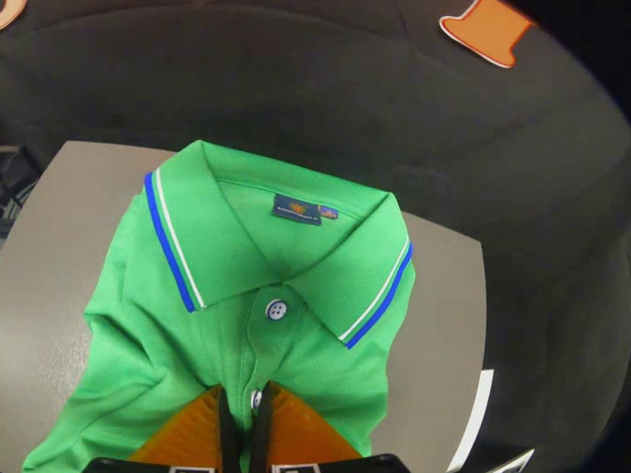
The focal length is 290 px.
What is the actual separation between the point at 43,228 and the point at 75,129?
30.7 cm

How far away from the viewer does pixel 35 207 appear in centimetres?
14.6

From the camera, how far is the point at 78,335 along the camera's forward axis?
12.6 centimetres

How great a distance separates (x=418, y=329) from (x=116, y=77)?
43.6cm

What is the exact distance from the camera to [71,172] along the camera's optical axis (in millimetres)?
170

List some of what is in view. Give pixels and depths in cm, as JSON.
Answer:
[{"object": "grey table", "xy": [42, 299], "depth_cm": 12.4}]

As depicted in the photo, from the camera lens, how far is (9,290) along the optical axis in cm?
11.5

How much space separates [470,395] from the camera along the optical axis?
0.21 m

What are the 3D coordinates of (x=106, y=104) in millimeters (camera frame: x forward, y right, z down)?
(280, -256, -219)

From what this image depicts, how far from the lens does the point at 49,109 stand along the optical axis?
259 millimetres

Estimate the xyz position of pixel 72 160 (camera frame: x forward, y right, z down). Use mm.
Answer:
(174, -192, -84)

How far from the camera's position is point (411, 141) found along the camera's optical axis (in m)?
0.36

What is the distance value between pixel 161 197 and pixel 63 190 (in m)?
0.11

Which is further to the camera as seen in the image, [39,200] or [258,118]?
[258,118]

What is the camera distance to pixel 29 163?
1.186ft

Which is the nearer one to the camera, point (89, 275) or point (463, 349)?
point (89, 275)

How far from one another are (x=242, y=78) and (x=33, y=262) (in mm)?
285
